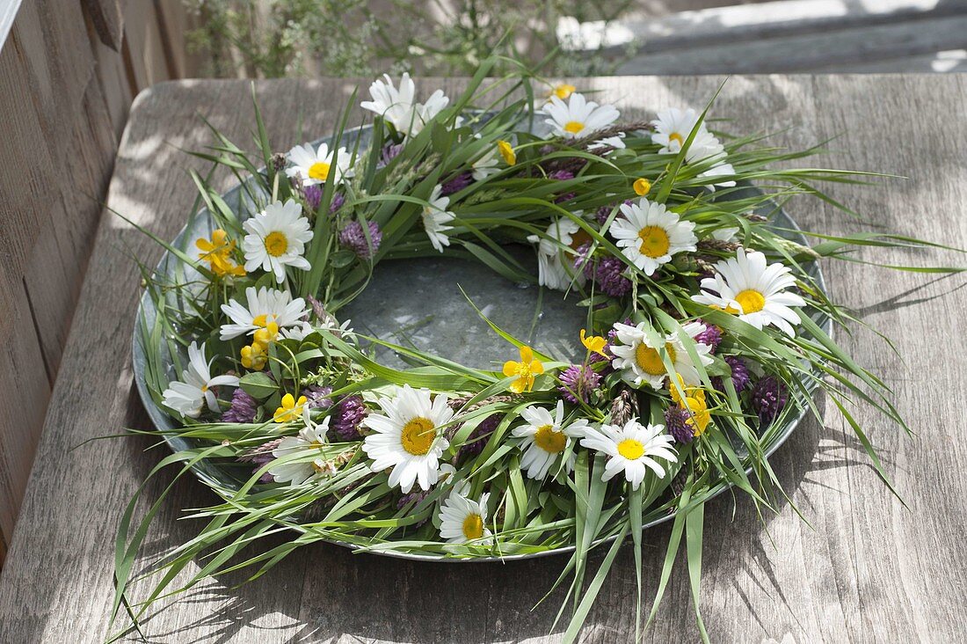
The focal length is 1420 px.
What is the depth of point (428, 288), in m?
0.802
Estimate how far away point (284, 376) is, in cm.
71.4
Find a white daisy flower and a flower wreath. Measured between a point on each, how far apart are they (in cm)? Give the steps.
White daisy flower: at (753, 290), depth ≈ 72.7 cm
Flower wreath: at (527, 416), depth ≈ 67.1 cm
Difference in the image plane ≈ 13.3 cm
Depth difference = 72.7 − 67.1 = 5.6 cm
Straight-line distance = √(difference in the image plane² + depth difference²) = √(13.3² + 5.6²) = 14.4 cm
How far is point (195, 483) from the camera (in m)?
0.725
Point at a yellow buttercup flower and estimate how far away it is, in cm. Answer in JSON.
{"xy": [692, 405], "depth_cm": 67.7}
